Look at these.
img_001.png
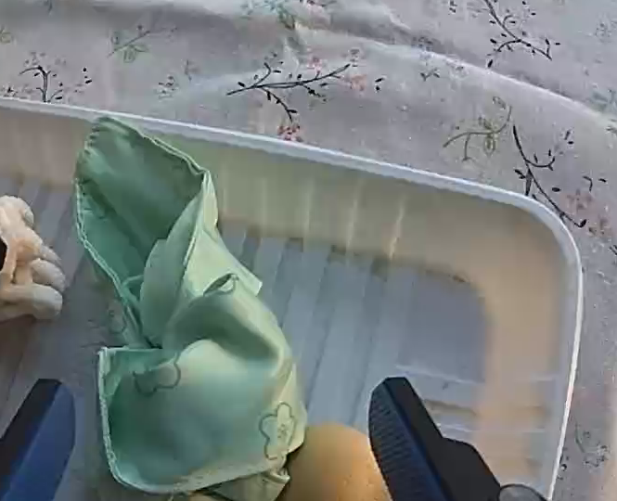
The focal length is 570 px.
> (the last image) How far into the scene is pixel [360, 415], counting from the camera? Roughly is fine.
0.18 m.
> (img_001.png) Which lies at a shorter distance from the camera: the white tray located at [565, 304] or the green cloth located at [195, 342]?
The green cloth.
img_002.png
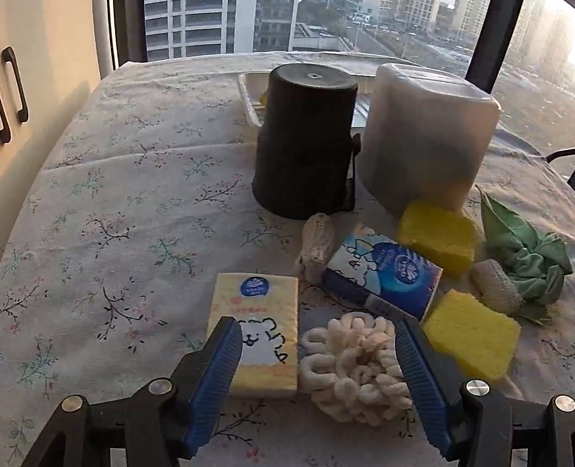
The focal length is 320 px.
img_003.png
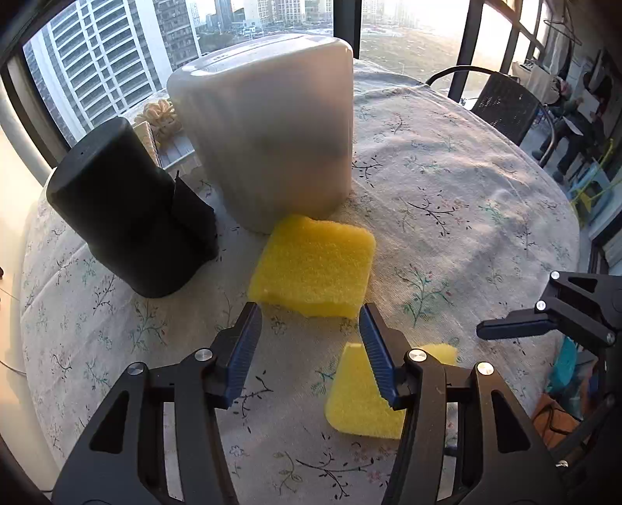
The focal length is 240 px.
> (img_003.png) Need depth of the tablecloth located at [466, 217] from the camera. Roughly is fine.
0.19 m.
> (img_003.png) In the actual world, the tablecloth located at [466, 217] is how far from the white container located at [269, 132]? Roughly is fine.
0.18 m.
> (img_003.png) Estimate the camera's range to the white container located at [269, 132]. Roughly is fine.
0.11 m.
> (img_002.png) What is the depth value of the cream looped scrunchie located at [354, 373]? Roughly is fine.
0.16 m.
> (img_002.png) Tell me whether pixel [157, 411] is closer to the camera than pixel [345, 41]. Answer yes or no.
Yes.
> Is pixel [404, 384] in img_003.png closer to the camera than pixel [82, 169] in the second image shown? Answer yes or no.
Yes.
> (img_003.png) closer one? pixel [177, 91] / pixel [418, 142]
Pixel [177, 91].
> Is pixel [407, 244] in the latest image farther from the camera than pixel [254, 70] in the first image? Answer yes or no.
No.
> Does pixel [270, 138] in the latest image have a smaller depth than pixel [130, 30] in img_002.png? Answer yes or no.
Yes.
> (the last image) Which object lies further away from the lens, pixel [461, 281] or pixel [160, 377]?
Pixel [461, 281].
